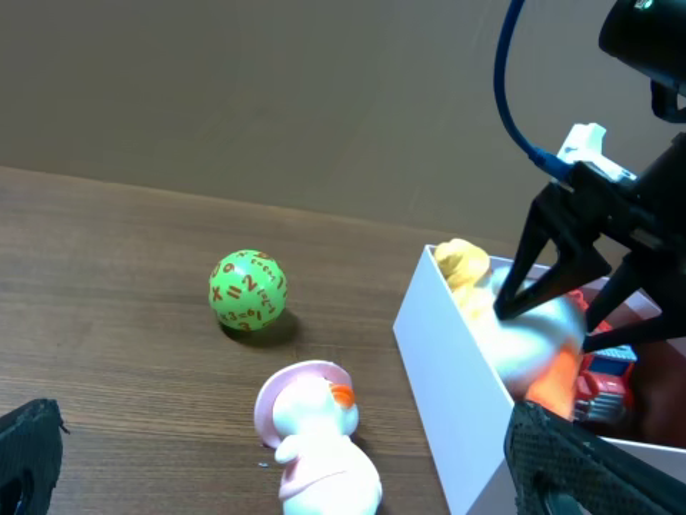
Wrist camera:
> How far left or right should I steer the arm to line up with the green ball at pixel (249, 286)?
29mm left.
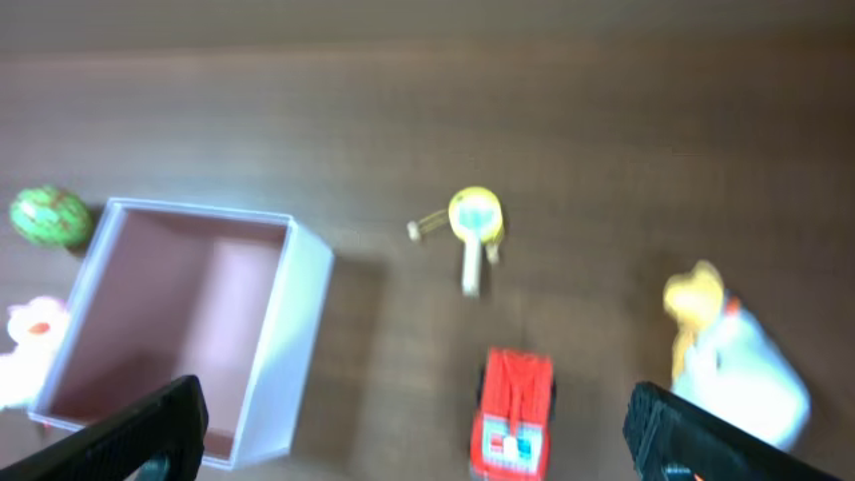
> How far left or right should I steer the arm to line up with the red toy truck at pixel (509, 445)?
57mm right.
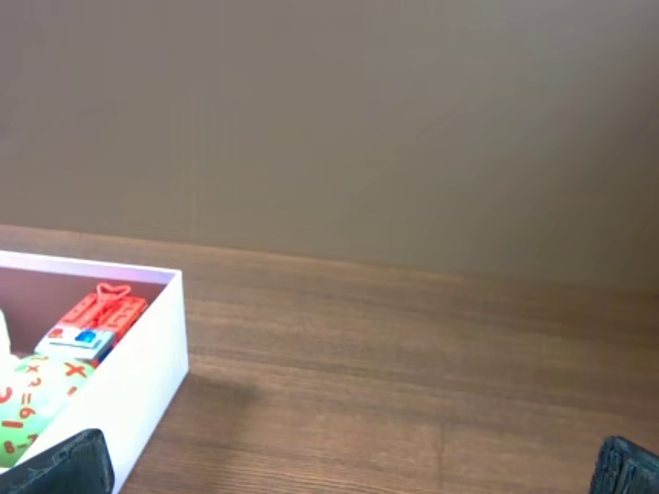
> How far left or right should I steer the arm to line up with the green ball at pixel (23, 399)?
168mm left.
